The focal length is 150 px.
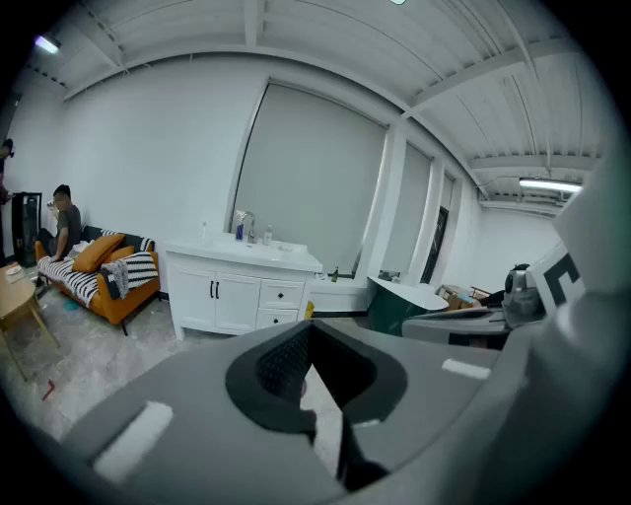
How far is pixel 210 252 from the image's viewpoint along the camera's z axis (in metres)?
0.76

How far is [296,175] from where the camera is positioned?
1.44 m

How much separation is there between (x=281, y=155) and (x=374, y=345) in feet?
5.49

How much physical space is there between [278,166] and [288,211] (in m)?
0.48

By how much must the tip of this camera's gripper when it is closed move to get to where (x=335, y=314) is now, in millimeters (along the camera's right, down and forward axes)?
(275, 727, 1623)

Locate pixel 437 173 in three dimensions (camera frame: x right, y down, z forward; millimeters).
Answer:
(2023, -1264, 1834)

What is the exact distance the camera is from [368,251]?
1.76 meters

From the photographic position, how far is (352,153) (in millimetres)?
1553

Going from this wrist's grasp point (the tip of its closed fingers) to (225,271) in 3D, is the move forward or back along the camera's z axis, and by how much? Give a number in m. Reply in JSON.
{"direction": "forward", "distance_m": 0.723}

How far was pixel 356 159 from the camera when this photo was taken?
158.2 cm

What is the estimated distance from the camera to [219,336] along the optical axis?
1.03m

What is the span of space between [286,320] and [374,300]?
2.957 ft

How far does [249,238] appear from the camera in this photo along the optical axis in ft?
3.93

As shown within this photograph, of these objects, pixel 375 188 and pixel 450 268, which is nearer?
pixel 375 188

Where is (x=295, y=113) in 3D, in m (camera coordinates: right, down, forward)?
(-0.188, -1.487, 1.271)

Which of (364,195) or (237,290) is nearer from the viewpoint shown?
(237,290)

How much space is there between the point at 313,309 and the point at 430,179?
2.68m

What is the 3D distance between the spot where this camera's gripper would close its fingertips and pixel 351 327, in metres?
0.03

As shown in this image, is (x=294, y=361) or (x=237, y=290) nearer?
(x=294, y=361)

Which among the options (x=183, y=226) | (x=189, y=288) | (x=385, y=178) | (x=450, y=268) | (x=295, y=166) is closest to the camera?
(x=189, y=288)

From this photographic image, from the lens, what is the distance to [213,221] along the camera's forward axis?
45.38 inches

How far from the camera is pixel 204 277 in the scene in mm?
803

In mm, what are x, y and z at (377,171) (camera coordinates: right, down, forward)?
(830, -1028, 1695)

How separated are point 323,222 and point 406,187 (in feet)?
4.51

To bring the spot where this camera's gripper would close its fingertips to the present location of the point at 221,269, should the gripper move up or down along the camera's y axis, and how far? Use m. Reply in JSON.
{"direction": "down", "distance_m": 0.063}

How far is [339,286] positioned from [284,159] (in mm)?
1497

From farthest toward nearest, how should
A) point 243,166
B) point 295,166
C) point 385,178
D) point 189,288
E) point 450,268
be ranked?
point 450,268
point 385,178
point 295,166
point 243,166
point 189,288
